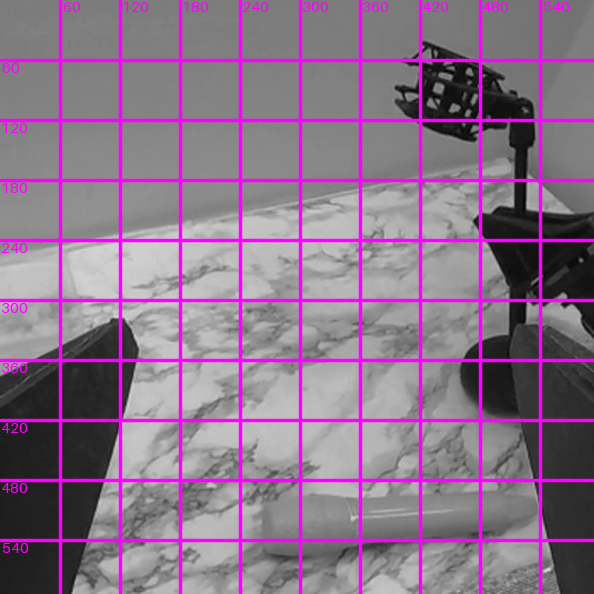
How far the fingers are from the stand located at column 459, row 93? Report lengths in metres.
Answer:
approx. 0.407 meters
